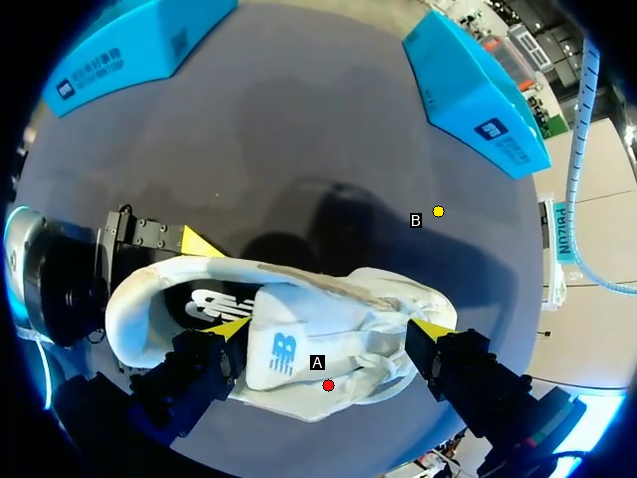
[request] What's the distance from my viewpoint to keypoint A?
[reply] 10.5 cm
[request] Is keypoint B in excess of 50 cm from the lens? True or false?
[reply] false
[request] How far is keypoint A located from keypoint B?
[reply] 25.5 cm
